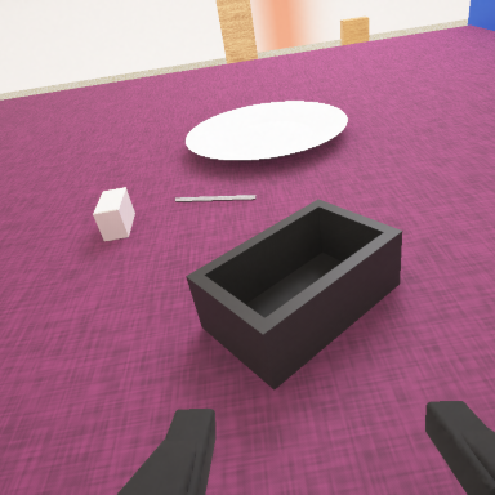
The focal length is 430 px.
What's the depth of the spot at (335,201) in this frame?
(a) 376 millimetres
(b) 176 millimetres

a

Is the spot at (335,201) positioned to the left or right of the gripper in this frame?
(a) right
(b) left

a

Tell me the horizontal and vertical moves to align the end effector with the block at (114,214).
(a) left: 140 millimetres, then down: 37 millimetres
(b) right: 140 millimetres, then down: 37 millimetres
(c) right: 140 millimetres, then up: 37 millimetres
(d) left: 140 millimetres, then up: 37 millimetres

d

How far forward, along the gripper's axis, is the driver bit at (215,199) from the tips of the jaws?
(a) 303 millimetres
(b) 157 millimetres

a

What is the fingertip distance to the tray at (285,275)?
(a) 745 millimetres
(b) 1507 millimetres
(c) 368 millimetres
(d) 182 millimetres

d

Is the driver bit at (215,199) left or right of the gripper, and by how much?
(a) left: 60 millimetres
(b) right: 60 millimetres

a

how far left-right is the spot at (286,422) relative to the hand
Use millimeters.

left: 4 millimetres

